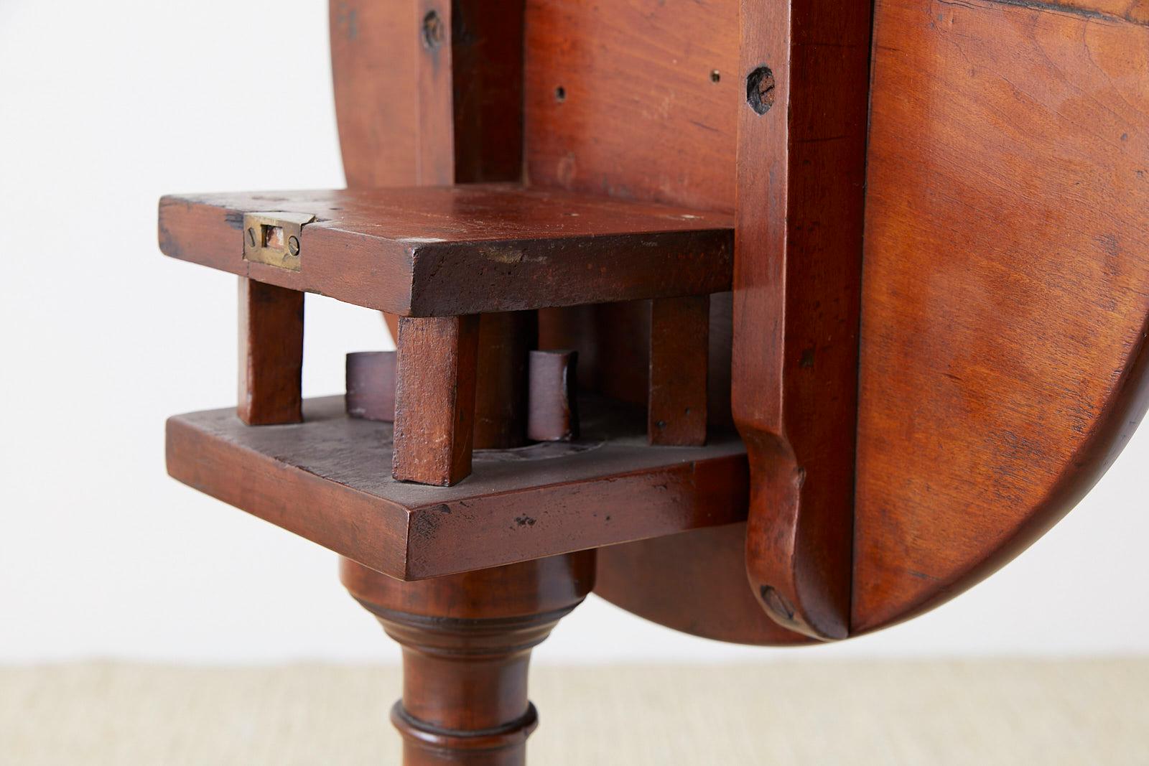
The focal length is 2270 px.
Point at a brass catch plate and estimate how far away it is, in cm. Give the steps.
Position in the image: (275, 237)
Opposite edges: (244, 237), (302, 237)
Apparent span = 302 - 244 = 58 px
True span ~ 2.4 cm
Distance = focal length * true span / apparent span = 2270 * 2.4 / 58 = 93.9 cm
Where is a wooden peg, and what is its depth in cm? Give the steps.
Position in the image: (436, 400)
Opposite edges: (429, 482), (440, 317)
Apparent span = sqrt((440 - 429)**2 + (482 - 317)**2) = 165 px
True span ~ 6.6 cm
Distance = focal length * true span / apparent span = 2270 * 6.6 / 165 = 90.8 cm
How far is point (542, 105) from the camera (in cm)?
113.1
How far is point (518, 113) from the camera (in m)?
1.15
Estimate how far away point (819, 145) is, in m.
0.91
